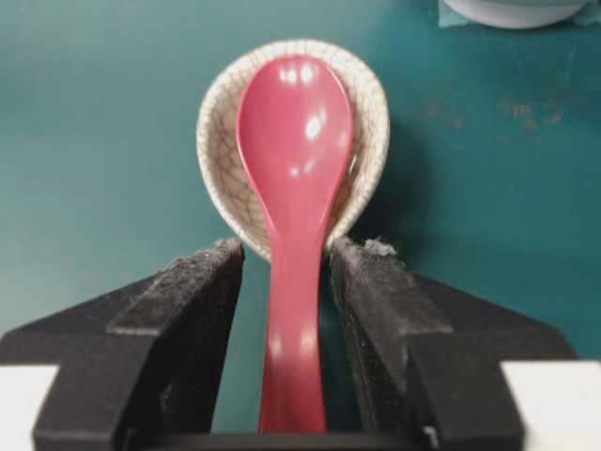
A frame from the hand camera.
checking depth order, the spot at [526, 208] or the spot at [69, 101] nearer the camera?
spot at [526, 208]
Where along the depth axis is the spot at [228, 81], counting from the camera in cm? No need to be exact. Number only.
20
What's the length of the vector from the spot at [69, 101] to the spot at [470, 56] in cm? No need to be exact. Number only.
16
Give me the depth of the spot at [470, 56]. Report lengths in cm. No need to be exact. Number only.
24
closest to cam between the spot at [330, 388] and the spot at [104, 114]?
spot at [330, 388]
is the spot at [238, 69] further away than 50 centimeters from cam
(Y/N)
N
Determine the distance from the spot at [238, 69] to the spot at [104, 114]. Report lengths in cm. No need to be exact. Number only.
7
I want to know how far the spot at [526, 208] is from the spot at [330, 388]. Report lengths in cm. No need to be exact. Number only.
9
